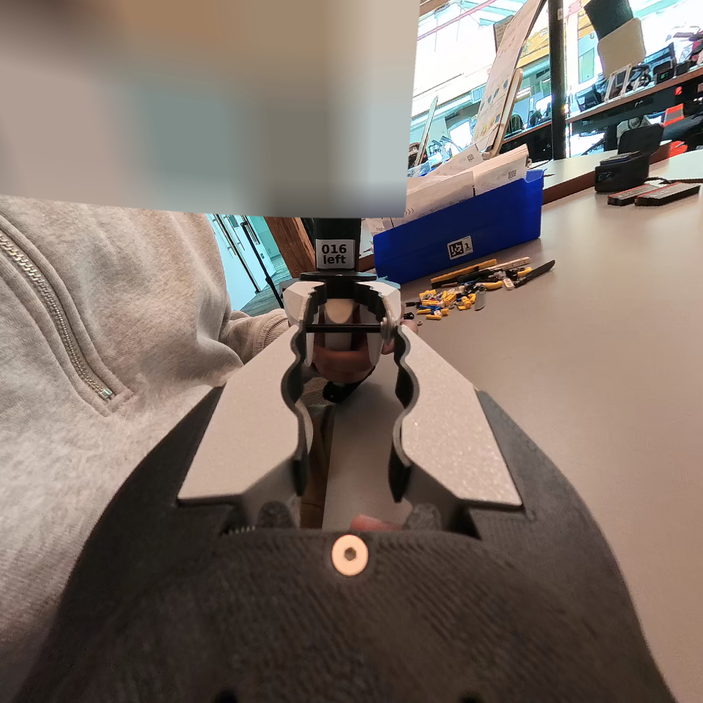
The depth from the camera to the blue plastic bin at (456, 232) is 0.51 m.
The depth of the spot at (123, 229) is 0.21 m.
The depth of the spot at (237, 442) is 0.07 m.
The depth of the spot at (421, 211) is 0.50 m.
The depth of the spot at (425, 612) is 0.04 m.
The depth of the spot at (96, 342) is 0.17 m.
